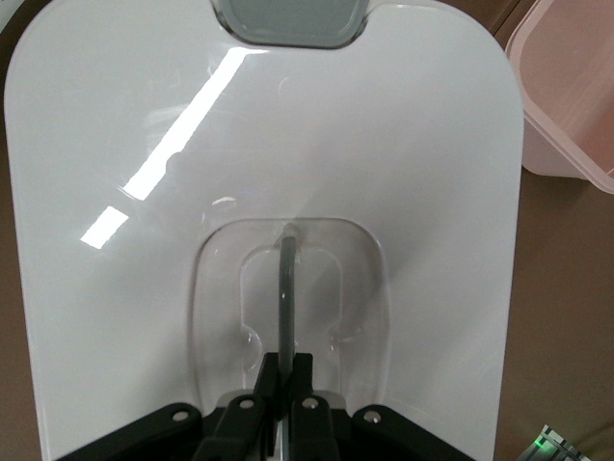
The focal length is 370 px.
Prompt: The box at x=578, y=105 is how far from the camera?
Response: Estimated at 53.0 cm.

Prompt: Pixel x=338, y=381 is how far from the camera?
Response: Estimated at 18.6 cm.

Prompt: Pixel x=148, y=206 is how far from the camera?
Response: Estimated at 16.6 cm.

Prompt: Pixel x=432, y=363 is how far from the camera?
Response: Estimated at 18.7 cm.

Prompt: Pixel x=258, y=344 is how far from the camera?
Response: Estimated at 18.2 cm.

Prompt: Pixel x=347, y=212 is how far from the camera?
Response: Estimated at 17.8 cm.

